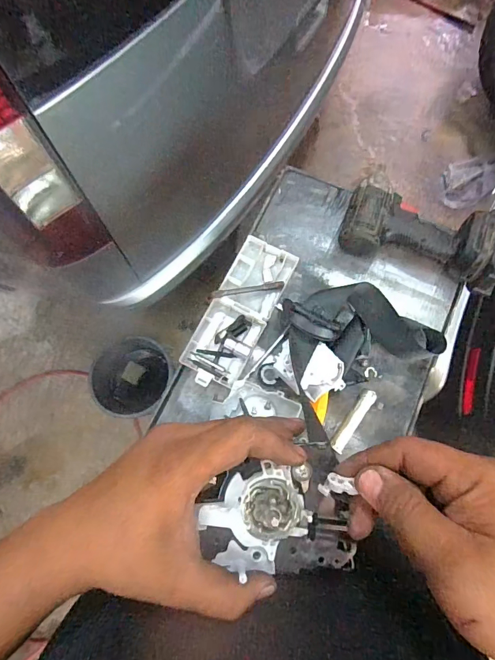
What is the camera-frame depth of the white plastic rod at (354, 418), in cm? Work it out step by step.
Edge pixels: (372, 390), (333, 450)
True size across the line of sight: about 9.6 cm
Apparent size = sqrt((372 - 333)^2 + (450 - 390)^2) = 72 px
Focal length: about 390 px
Depth = focal length * true size / apparent size = 390 * 9.6 / 72 = 52.0 cm
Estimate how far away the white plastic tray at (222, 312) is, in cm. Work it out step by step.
Edge pixels: (274, 246), (201, 386)
True size across the line of sight: about 23.2 cm
Apparent size = sqrt((274 - 201)^2 + (386 - 246)^2) = 158 px
Depth = focal length * true size / apparent size = 390 * 23.2 / 158 = 57.3 cm
